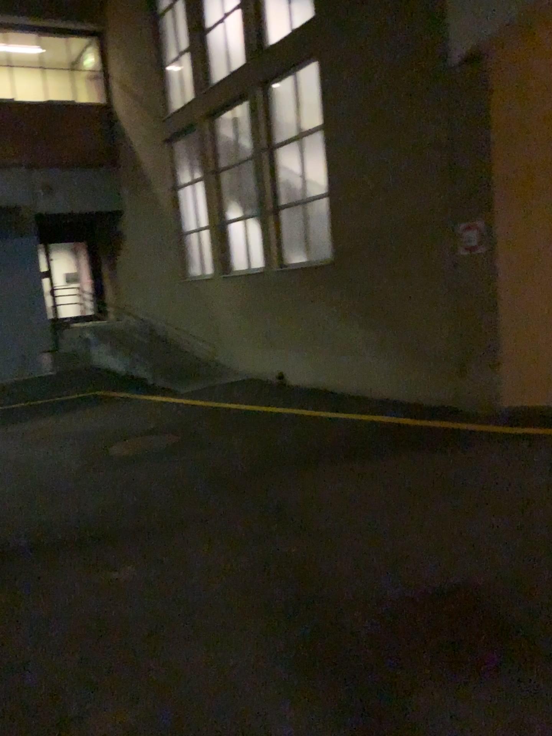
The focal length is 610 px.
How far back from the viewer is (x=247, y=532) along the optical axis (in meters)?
3.92

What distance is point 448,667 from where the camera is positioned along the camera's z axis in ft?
7.81

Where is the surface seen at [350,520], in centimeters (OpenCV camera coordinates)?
(49, 104, 394)

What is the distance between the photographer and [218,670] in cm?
249

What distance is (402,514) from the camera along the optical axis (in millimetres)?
3934

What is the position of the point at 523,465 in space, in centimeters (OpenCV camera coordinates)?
(188, 80, 461)

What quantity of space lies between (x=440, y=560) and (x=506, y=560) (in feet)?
1.11

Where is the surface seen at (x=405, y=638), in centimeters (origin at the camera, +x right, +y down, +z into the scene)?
(56, 119, 260)

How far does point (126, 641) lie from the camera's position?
2.79 m

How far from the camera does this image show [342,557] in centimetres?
342

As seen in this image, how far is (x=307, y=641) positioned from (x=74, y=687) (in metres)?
0.98

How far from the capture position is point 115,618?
9.88ft

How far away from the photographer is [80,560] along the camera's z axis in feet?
12.4

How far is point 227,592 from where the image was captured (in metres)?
3.14
